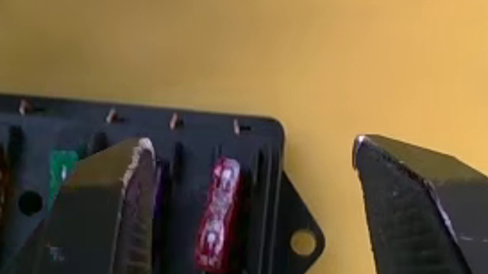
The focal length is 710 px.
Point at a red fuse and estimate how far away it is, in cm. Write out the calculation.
Pixel: (218, 221)
Edge pixels: (211, 272), (226, 158)
Apparent size = √((226 − 211)² + (272 − 158)²) = 115 px
Real size ≈ 2.1 cm
Depth = focal length × real size / apparent size = 710 × 2.1 / 115 = 13.0 cm
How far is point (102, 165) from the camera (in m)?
0.086
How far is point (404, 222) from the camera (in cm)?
8.3
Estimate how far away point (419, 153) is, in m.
0.089
